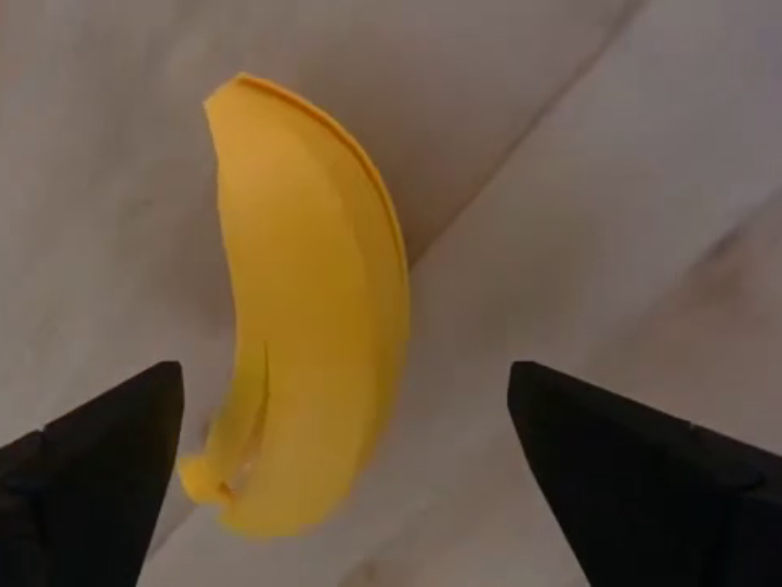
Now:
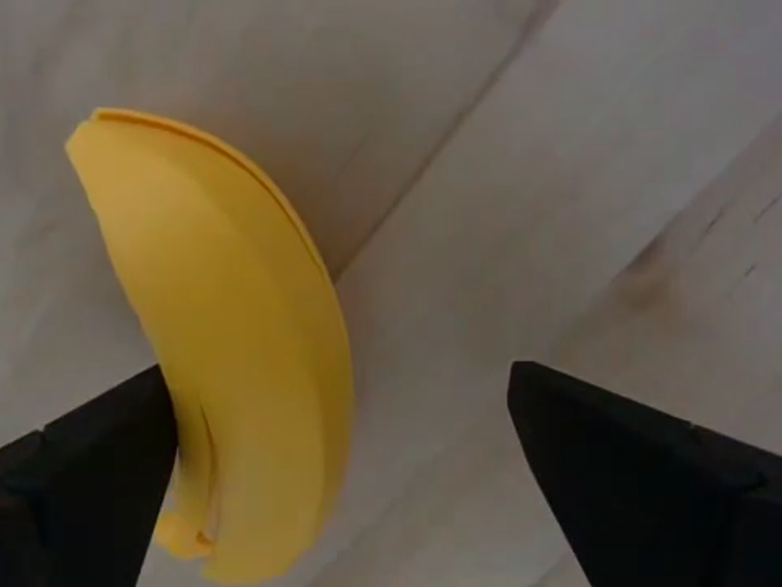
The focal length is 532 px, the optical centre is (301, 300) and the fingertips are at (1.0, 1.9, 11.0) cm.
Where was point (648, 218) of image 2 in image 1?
[723, 213]
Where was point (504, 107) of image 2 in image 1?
[587, 102]
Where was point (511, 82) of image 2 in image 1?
[596, 78]
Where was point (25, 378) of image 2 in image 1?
[111, 346]
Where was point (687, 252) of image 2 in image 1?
[765, 247]
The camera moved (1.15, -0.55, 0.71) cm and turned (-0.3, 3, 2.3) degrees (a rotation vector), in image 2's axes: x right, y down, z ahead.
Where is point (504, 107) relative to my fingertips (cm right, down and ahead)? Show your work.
Same point in image 1: (587, 102)
Lens distortion: small
With the camera's turn undone = (587, 102) rotated by (0.3, -3, -2.3) degrees = (545, 93)
Parallax in x = 545 - 504 = 41 px
Pixels from centre = 545 - 301 = 244 px
Depth = (focal length * move right - pixels from centre * move ahead) / parallax = (532 * 1.15 - 244 * 0.71) / 41 = (611.8 - 173.24) / 41 = 438.56 / 41 = 10.7 cm
Right of the camera = (x - centre x) * depth / focal length = (504 - 301) * 10.7 / 532 = 4.1 cm
Down from the camera = (y - centre y) * depth / focal length = (107 - 300) * 10.7 / 532 = -3.9 cm
From the fingertips = (right, down, depth) - fingertips = (4.1, -3.9, 10.7) - (1.0, 1.9, 11.0) = (3.1, -5.8, -0.3) cm
Between the fingers? no
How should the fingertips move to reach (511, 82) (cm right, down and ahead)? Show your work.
Same point in image 1: (596, 78)
Lens distortion: small
With the camera's turn undone = (596, 78) rotated by (0.3, -3, -2.3) degrees = (552, 70)
Parallax in x = 552 - 511 = 41 px
Pixels from centre = 552 - 301 = 251 px
Depth = (focal length * move right - pixels from centre * move ahead) / parallax = (532 * 1.15 - 251 * 0.71) / 41 = (611.8 - 178.21) / 41 = 433.59 / 41 = 10.6 cm
Right of the camera = (x - centre x) * depth / focal length = (511 - 301) * 10.6 / 532 = 4.2 cm
Down from the camera = (y - centre y) * depth / focal length = (82 - 300) * 10.6 / 532 = -4.3 cm
From the fingertips = (right, down, depth) - fingertips = (4.2, -4.3, 10.6) - (1.0, 1.9, 11.0) = (3.2, -6.2, -0.4) cm
Between the fingers? no
